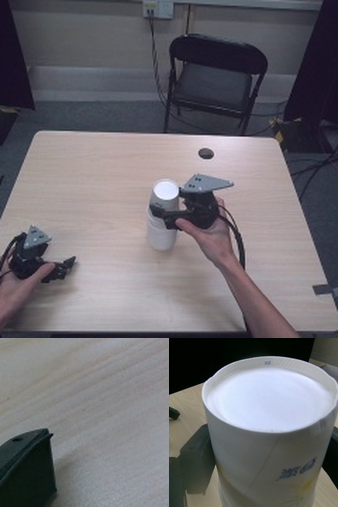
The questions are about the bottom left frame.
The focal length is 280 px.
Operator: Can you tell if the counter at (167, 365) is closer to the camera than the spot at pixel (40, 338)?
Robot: yes
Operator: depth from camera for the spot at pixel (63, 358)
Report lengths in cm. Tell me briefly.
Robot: Seen from the camera, the spot at pixel (63, 358) lies at a depth of 13.6 centimeters.
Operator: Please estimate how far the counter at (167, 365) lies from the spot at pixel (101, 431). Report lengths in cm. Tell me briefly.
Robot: The counter at (167, 365) and the spot at pixel (101, 431) sit about 4.3 centimeters from each other.
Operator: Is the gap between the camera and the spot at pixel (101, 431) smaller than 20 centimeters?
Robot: yes
